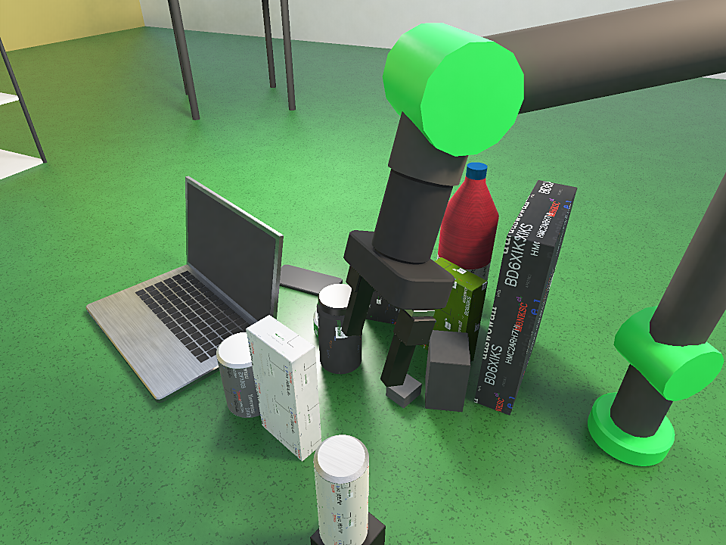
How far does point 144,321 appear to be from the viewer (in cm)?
89.5

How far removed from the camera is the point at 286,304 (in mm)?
957

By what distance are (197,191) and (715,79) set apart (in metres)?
2.715

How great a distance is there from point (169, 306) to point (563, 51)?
0.798 meters

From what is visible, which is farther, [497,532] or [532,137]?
[532,137]

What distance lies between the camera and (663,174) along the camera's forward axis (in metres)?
1.489

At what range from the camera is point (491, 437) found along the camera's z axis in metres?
0.706

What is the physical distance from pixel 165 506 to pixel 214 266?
0.458m

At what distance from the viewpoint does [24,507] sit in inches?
24.28

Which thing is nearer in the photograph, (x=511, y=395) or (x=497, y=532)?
(x=497, y=532)

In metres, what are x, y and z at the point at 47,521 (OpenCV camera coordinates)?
(-0.386, 0.305, 0.602)

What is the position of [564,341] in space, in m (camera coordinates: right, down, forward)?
(0.358, 0.123, 0.874)

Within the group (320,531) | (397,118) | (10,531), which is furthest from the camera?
(397,118)

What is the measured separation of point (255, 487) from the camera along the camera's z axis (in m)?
0.641

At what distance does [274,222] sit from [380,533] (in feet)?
2.732

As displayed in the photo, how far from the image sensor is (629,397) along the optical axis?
2.129 feet

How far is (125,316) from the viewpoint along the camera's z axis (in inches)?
35.64
